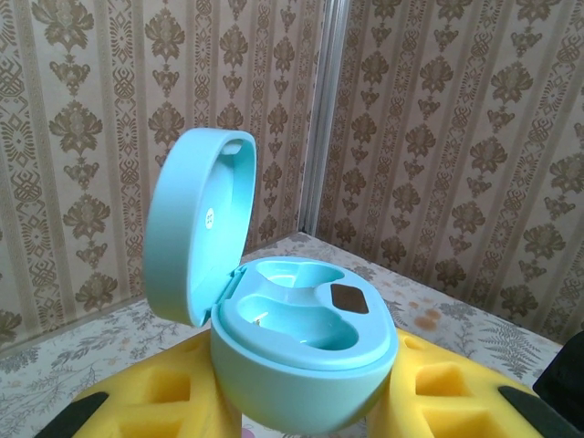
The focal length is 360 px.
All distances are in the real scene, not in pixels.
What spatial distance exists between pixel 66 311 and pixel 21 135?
0.282 meters

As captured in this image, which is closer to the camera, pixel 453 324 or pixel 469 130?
pixel 453 324

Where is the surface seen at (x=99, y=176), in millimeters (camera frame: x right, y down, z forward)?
(-300, -66, 541)

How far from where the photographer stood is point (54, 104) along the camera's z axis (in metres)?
0.465

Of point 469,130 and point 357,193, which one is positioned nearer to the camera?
point 469,130

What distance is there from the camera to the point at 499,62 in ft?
2.142

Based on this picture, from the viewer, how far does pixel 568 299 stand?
66.8cm

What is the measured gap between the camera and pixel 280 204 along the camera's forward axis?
3.030 feet

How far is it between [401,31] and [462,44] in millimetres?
133

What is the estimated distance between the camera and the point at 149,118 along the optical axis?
1.880ft

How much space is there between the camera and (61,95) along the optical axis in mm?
469

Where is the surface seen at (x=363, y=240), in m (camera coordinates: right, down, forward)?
(0.179, 0.054, 0.929)

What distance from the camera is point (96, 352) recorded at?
1.650 ft

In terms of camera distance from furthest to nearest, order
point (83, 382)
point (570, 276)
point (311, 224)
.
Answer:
1. point (311, 224)
2. point (570, 276)
3. point (83, 382)

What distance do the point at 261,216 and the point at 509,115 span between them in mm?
564

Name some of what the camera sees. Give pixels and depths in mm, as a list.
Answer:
- open mint-blue charging case (306, 360): 58 mm

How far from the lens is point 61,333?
53.3 centimetres

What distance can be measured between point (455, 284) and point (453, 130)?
0.340 metres
